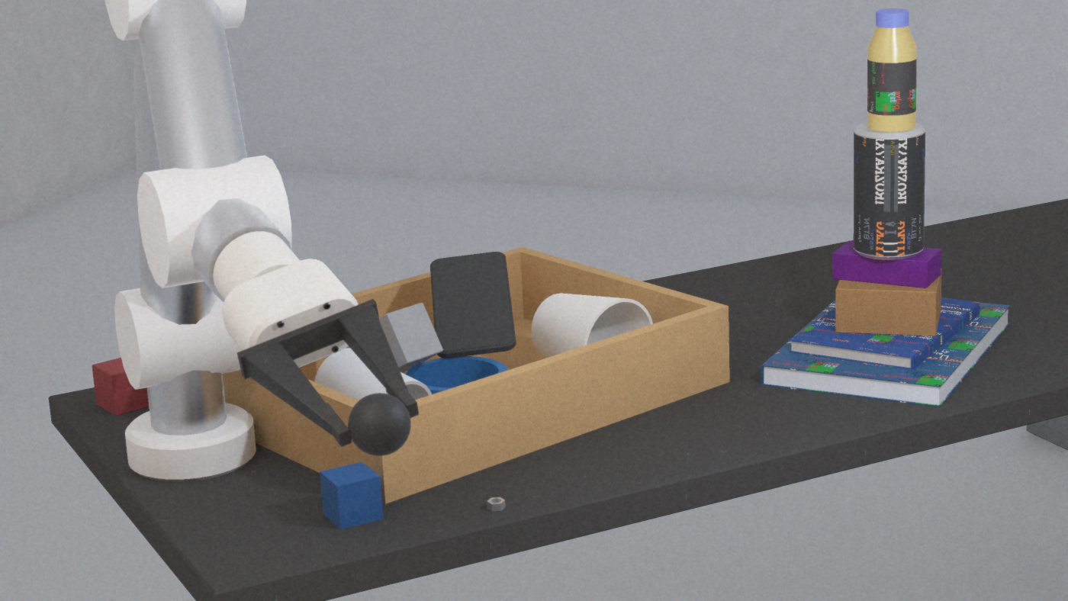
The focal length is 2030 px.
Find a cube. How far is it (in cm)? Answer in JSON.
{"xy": [117, 389], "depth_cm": 189.0}
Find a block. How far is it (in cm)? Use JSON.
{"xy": [351, 495], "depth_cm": 162.0}
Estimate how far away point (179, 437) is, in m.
1.738
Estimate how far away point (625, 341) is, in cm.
181.0
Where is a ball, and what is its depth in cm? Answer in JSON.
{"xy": [379, 424], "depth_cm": 126.6}
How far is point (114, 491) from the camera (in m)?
1.770
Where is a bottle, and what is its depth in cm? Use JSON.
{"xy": [892, 73], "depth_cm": 186.2}
